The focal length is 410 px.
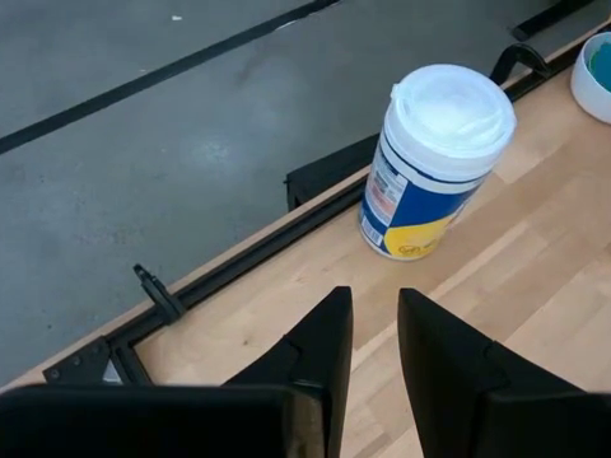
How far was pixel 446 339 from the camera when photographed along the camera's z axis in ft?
0.240

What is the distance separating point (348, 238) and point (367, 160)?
1.734ft

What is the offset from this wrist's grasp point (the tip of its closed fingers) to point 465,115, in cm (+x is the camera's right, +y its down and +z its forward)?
(11.5, -11.5, 22.5)

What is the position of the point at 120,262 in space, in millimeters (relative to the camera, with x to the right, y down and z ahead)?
(-620, 114, 1426)

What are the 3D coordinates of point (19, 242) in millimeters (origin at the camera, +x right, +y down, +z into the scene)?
(-962, 46, 1449)

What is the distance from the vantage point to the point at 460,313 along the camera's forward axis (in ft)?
1.546

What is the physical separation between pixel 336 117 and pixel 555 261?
1.343m

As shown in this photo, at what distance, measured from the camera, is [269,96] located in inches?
69.86

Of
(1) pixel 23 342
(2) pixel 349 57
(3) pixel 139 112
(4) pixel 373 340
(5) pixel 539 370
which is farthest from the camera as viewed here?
(2) pixel 349 57

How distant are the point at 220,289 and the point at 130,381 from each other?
0.417ft

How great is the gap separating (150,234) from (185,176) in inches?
10.20

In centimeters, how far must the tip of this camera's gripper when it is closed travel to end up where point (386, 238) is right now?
36.3

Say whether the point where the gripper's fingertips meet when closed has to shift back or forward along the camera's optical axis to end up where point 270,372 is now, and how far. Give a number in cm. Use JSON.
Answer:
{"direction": "back", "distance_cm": 4.6}

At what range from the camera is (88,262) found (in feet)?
4.672

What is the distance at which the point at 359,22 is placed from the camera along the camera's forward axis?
6.564 ft

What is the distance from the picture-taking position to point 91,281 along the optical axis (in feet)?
4.574

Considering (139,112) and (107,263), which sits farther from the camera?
(139,112)

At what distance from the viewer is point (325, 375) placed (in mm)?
61

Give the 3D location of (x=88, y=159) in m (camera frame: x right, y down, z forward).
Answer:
(-0.815, -0.261, 1.607)

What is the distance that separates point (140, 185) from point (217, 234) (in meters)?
0.356

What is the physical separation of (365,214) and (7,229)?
147.4 centimetres

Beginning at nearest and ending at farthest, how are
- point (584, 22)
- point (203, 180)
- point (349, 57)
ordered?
point (203, 180) < point (349, 57) < point (584, 22)

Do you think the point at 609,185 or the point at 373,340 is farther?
the point at 609,185

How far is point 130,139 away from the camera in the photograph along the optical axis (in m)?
1.655

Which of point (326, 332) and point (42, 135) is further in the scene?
point (42, 135)

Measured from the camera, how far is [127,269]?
1.415 m

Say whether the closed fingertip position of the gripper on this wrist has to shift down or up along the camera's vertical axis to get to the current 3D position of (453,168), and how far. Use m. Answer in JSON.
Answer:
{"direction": "up", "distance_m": 0.069}
